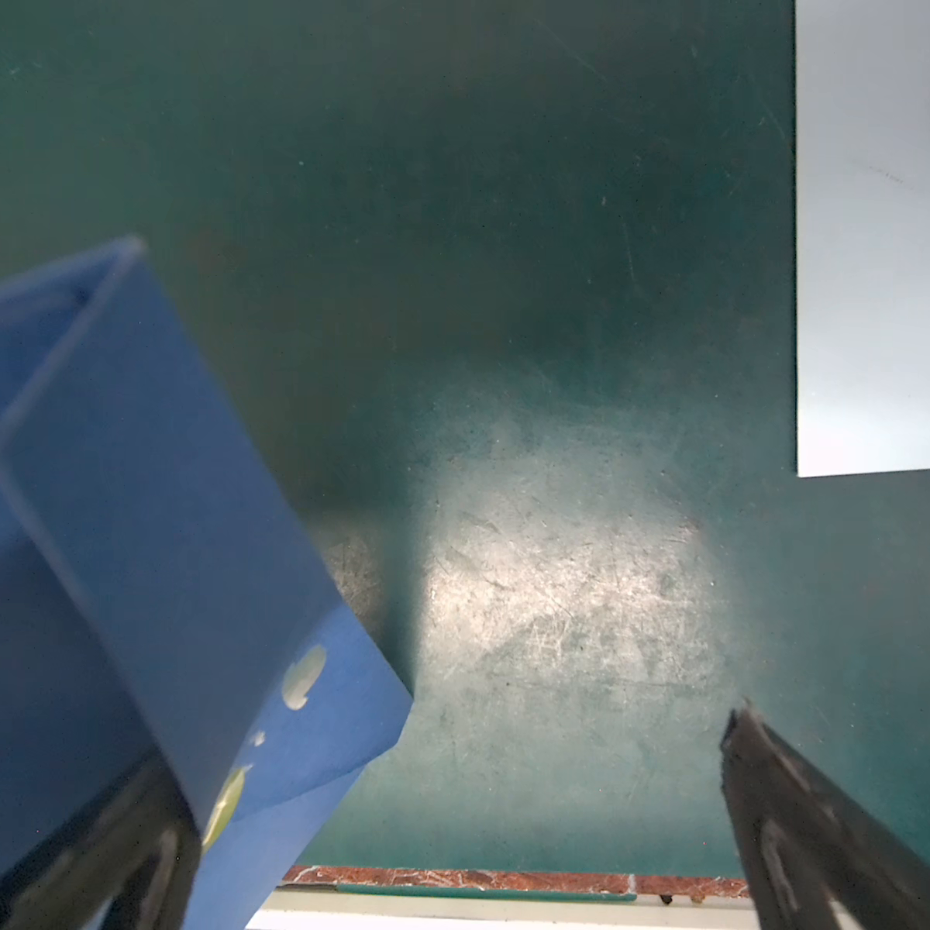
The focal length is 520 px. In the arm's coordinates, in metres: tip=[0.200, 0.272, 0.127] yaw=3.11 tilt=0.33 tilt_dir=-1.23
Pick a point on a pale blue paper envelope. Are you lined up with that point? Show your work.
Pale blue paper envelope: at (927, 240)
Going straight down, the gripper lands at: (498, 545)
Gap right in the picture ≈ 0.141 m
Gap up in the picture ≈ 0.104 m
Picture right, in the arm's axes = (cos(yaw), sin(yaw)) = (cos(3.11), sin(3.11)) = (-1.000, 0.032)
Picture up, in the arm's axes = (-sin(yaw), cos(yaw)) = (-0.032, -1.000)
Move = gap right * picture right + gap up * picture up = 0.141 * (-1.000, 0.032) + 0.104 * (-0.032, -1.000) = (-0.144, -0.099) m
Goal = tip + move = (0.200, 0.272) + (-0.144, -0.099) = (0.056, 0.173) m
Distance to move = sqrt((-0.144)^2 + (-0.099)^2) = 0.175 m
Lined up (within 0.02 m)? 0.175 >= 0.02, so no
